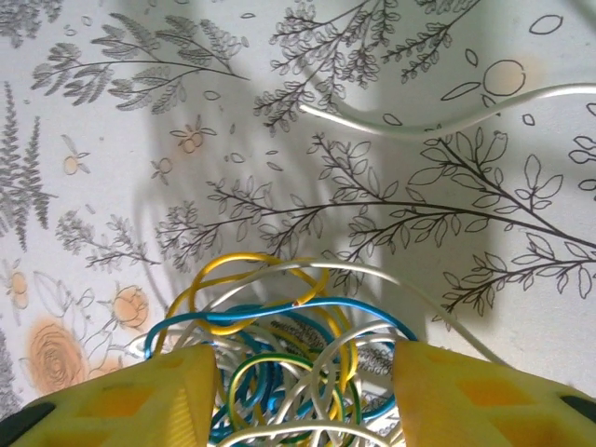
the spot at pixel column 98, row 184 distance to camera: 14.6 cm
depth reading for the spot at pixel column 438, row 273: 9.6 cm
camera range to the spot at pixel column 359, row 360: 10.6 cm
